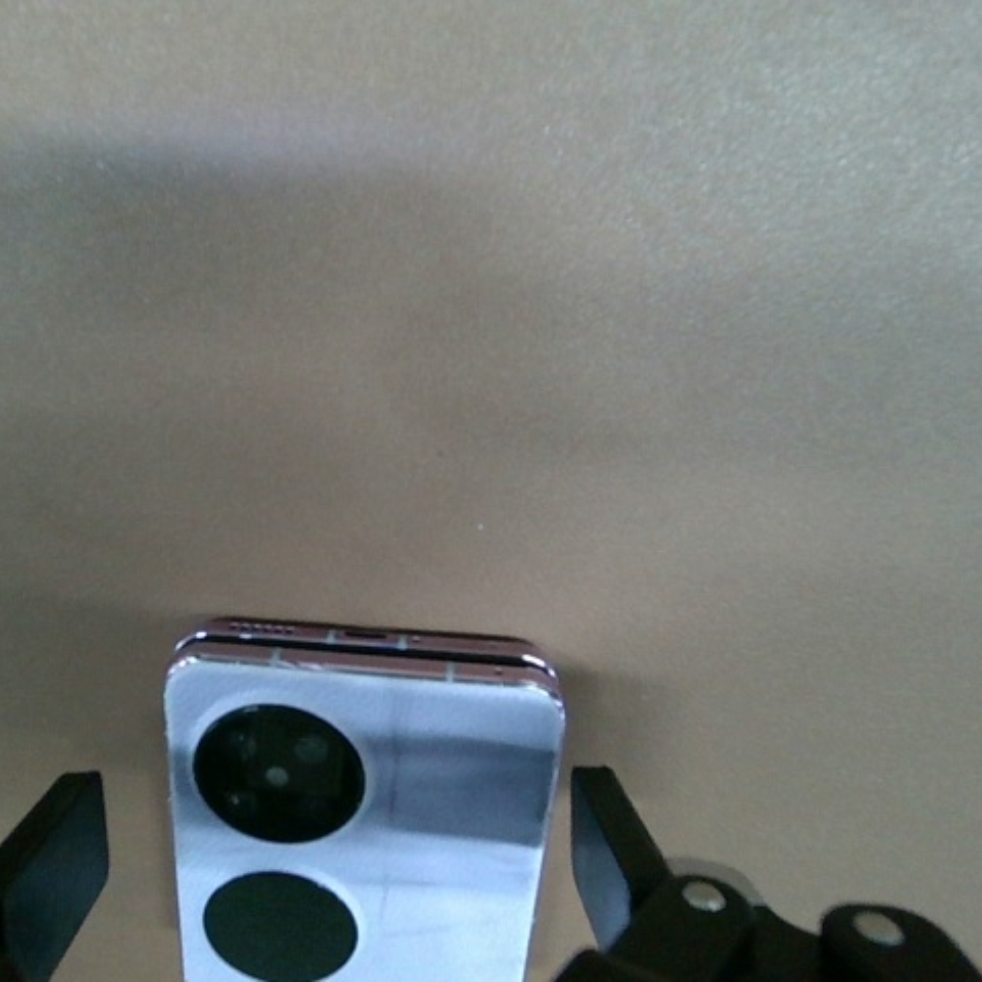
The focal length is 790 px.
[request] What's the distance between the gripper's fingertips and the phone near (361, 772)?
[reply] About 2.3 centimetres
